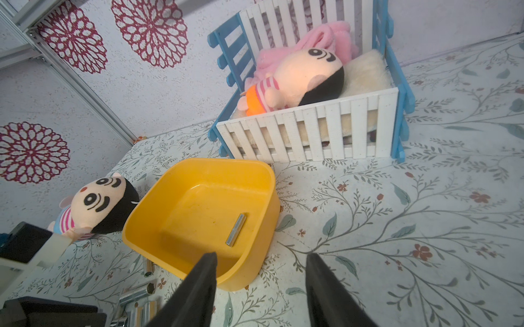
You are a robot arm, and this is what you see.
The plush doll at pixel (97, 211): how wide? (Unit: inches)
3.7 in
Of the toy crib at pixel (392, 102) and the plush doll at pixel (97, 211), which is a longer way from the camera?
The plush doll
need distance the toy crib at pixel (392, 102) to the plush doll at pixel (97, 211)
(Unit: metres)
0.510 m
